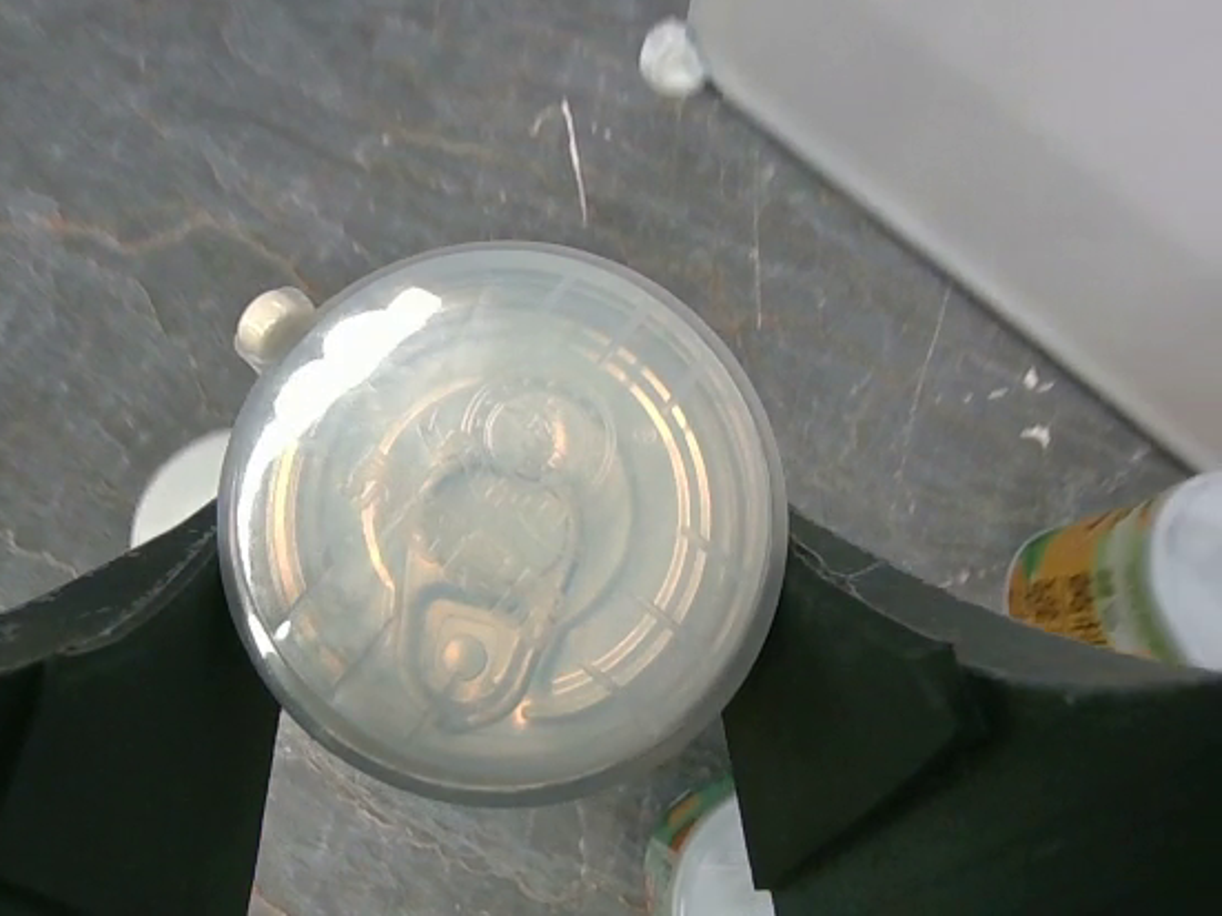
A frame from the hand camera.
(1) For a two-finger grasp, how wide is the pale-lidded round can located at <500, 517>? Give it in mm. Tell me briefly.
Solution: Roughly 68 millimetres.
(2) What is the depth value of the pale-lidded round can located at <500, 517>? Give it in mm. Tell me briefly.
Solution: About 100 millimetres.
